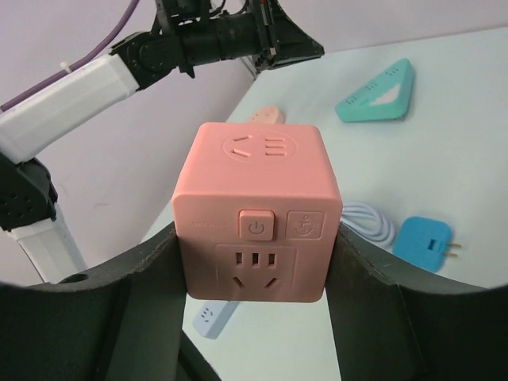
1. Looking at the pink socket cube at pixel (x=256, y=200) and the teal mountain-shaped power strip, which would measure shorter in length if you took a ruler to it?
The pink socket cube.
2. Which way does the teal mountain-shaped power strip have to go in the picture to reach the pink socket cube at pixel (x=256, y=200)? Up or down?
Down.
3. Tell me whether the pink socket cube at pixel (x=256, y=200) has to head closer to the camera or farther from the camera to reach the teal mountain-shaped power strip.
Farther.
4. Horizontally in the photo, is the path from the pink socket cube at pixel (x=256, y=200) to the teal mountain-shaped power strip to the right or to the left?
Right.
